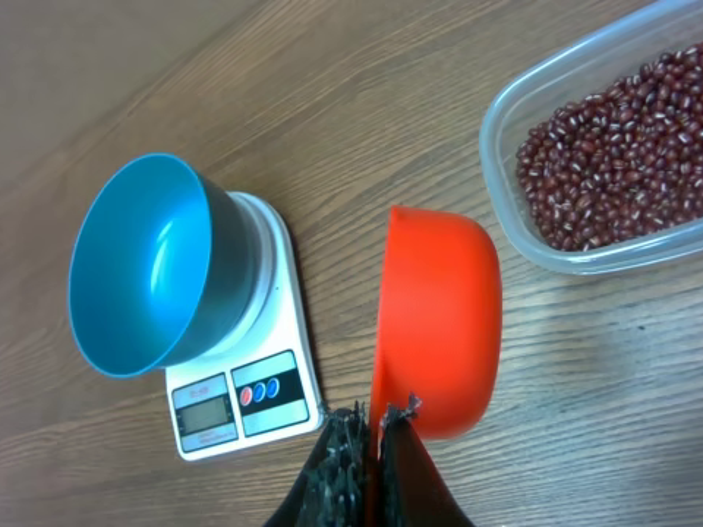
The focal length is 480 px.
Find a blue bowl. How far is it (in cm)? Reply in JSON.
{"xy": [161, 265], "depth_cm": 42.4}
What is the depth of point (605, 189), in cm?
26.2
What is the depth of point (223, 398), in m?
0.39
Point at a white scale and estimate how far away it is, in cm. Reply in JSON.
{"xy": [243, 393], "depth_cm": 38.0}
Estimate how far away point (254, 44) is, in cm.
49.0
